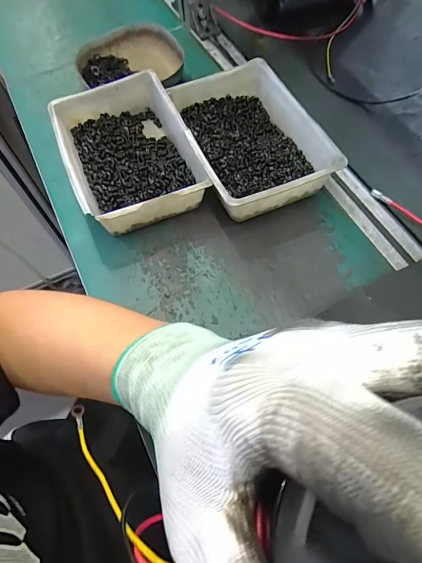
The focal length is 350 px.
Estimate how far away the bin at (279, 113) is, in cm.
41.0
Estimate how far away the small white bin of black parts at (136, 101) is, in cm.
41.6
